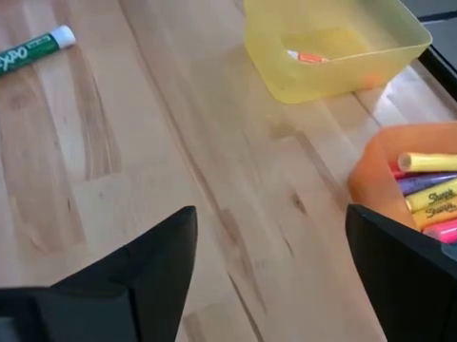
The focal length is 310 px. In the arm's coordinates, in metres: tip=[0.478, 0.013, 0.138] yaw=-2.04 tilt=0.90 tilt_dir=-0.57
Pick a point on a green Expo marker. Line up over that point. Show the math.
Green Expo marker: at (6, 62)
Where the gripper would land: (237, 290)
Gap right in the picture: about -0.218 m
Gap up in the picture: about 0.183 m
Picture right, in the arm's axes = (cos(yaw), sin(yaw)) = (cos(-2.04), sin(-2.04)) = (-0.452, -0.892)
Picture up, in the arm's axes = (-sin(yaw), cos(yaw)) = (0.892, -0.452)
Move = gap right * picture right + gap up * picture up = -0.218 * (-0.452, -0.892) + 0.183 * (0.892, -0.452) = (0.262, 0.112) m
Target = tip + move = (0.478, 0.013) + (0.262, 0.112) = (0.740, 0.125) m
Length of the move = sqrt(0.262^2 + 0.112^2) = 0.285 m
Lined up before moving (within 0.02 m)? 0.285 >= 0.02, so no
